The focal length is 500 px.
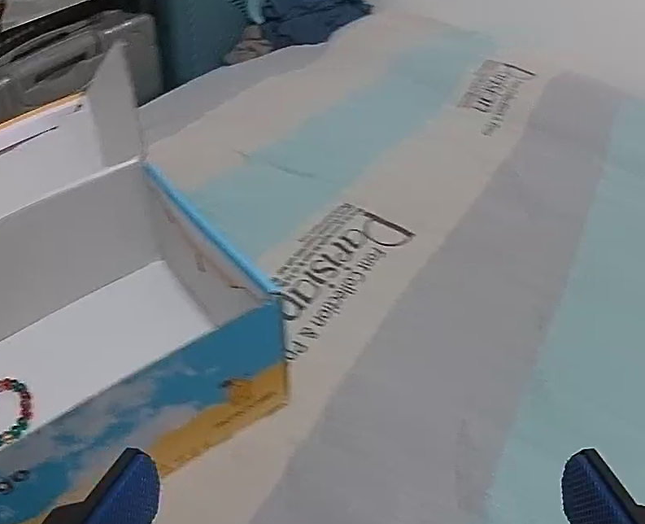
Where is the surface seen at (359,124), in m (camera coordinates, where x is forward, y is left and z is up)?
(0.762, -0.056, 0.215)

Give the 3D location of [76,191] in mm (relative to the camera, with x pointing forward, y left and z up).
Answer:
(412, 222, 68)

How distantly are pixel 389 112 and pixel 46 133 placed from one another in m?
0.524

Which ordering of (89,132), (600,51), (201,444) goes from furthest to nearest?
(600,51) → (89,132) → (201,444)

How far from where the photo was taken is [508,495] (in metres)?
0.328

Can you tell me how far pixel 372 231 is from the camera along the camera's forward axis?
22.43 inches

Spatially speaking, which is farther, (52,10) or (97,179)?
(52,10)

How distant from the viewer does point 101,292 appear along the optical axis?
1.551ft

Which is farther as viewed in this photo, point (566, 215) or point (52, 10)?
point (52, 10)

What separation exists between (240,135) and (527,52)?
67.2 cm

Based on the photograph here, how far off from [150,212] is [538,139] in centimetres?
61.6

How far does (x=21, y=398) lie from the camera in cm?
36.9

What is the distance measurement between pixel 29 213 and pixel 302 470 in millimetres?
319

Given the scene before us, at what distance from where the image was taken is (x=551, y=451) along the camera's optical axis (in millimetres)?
356

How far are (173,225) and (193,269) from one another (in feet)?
0.138

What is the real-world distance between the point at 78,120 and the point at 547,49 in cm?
93.6

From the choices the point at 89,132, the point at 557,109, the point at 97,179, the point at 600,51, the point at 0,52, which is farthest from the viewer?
the point at 600,51

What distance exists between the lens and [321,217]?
587mm

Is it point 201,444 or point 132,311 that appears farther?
point 132,311

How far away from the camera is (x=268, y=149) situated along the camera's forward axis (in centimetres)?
70.0

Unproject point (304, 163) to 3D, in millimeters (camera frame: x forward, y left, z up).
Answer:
(675, 25, 135)

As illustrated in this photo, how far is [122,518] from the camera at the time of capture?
8.7 cm

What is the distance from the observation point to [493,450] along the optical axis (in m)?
0.359
